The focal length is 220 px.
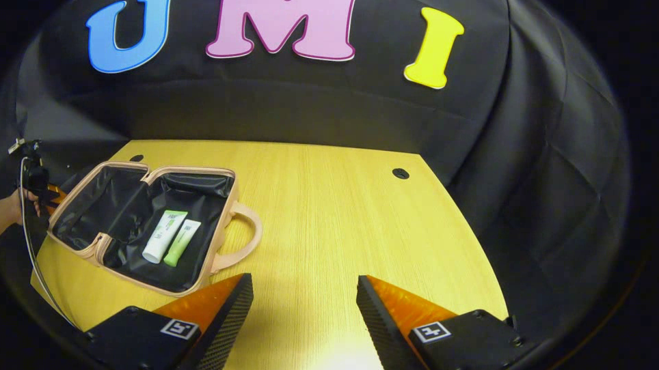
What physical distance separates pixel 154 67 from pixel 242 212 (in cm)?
49.1

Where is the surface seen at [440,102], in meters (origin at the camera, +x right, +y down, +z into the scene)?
(0.362, -0.292, 0.590)

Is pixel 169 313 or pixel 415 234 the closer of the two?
pixel 169 313

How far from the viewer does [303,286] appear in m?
0.331

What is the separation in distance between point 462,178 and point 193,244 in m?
0.946

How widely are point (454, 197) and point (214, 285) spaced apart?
94.8 centimetres

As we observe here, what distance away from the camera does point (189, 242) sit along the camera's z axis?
348mm

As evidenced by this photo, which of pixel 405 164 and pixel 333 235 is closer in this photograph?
pixel 333 235

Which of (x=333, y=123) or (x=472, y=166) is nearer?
(x=333, y=123)

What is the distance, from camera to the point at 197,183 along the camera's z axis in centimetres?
42.6

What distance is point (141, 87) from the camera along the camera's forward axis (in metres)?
0.375

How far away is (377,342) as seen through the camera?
0.088m

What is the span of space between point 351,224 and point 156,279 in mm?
413

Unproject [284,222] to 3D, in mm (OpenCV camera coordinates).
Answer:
(-93, 88, 441)

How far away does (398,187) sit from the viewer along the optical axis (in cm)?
59.8

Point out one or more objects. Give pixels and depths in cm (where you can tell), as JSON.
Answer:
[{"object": "pink suitcase", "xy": [89, 248]}, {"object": "yellow wooden table", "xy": [343, 220], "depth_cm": 47.0}]

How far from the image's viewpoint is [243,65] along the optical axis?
425mm

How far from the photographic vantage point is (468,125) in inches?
26.21
